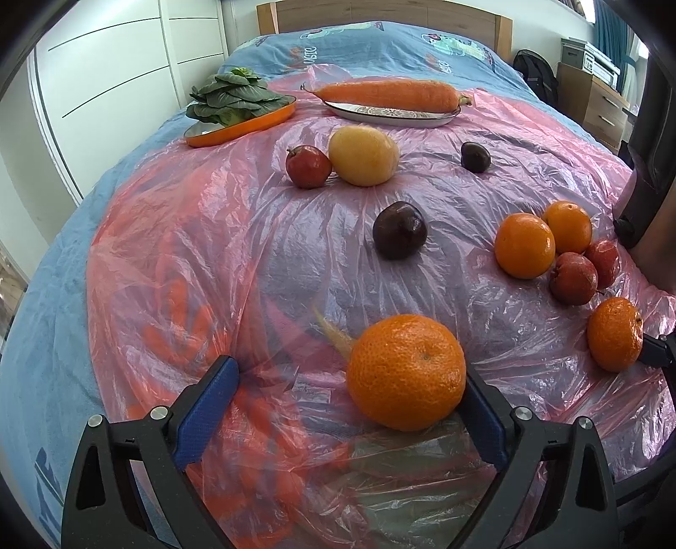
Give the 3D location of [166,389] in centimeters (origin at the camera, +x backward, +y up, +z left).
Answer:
(-8.3, -4.3, 7.1)

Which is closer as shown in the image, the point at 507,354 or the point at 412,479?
the point at 412,479

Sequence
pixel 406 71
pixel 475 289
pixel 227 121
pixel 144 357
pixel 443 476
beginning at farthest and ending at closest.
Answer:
1. pixel 406 71
2. pixel 227 121
3. pixel 475 289
4. pixel 144 357
5. pixel 443 476

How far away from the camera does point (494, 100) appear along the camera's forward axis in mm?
310

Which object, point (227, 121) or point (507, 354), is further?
point (227, 121)

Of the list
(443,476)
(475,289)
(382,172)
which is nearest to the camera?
(443,476)

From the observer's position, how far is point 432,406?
72 millimetres

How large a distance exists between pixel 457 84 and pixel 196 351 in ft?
2.675

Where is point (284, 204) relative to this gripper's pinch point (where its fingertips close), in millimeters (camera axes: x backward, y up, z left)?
(-26, 86, 35)

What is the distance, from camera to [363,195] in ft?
0.545

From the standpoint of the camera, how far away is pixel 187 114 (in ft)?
0.843

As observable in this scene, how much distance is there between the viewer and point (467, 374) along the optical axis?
0.086m

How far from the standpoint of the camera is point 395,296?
4.60 inches

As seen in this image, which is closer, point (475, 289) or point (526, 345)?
point (526, 345)

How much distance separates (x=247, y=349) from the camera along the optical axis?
0.100 m

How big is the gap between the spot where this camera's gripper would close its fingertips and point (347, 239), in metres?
0.060

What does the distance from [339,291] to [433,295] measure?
0.145ft

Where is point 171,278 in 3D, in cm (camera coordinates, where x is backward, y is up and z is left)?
(-11.3, 0.3, 8.6)

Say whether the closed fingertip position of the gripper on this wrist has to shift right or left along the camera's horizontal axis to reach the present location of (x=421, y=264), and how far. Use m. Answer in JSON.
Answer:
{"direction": "right", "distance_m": 0.043}

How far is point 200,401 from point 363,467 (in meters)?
0.060

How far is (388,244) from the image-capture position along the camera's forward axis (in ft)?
0.416

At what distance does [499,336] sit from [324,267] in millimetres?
90

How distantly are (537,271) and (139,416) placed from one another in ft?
0.678

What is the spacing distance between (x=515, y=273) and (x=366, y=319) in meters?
0.088

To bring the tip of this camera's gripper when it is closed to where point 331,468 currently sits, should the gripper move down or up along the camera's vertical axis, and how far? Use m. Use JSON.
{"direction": "down", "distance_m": 0.029}

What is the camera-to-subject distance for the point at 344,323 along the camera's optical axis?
4.27 inches

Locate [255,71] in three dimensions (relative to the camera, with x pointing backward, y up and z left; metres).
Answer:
(-0.712, 0.830, 0.322)
